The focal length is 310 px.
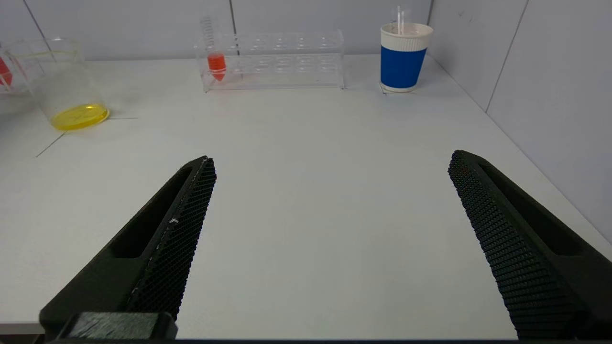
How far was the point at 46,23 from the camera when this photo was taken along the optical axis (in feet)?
2.039

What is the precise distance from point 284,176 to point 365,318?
17.3 centimetres

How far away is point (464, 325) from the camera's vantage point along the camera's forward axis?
211 millimetres

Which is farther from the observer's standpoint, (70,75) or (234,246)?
(70,75)

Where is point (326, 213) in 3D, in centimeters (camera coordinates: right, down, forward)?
(1.8, 3.6, 29.8)

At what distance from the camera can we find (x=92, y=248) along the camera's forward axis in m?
0.270

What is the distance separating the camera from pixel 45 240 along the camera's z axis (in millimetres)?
278

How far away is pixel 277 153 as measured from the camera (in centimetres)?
37.8

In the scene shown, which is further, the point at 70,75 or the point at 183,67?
the point at 183,67

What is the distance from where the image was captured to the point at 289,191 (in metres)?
0.323

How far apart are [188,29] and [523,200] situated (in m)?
0.698

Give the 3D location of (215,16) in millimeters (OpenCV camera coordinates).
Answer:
(-186, -322, 622)

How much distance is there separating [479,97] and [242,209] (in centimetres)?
39.0

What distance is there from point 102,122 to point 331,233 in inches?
15.11

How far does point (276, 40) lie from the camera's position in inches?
25.65

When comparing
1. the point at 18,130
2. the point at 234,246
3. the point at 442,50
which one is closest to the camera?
the point at 234,246

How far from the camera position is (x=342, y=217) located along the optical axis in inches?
11.60

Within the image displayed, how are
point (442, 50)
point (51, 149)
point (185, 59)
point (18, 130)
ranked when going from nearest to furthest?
point (51, 149), point (18, 130), point (442, 50), point (185, 59)

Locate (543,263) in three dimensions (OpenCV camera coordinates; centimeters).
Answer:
(5.6, 2.1, 7.3)

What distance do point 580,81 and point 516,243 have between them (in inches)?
12.26

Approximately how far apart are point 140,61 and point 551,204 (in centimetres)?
74.4

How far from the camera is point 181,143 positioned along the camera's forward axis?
399 mm

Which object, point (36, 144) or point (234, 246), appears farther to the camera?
point (36, 144)
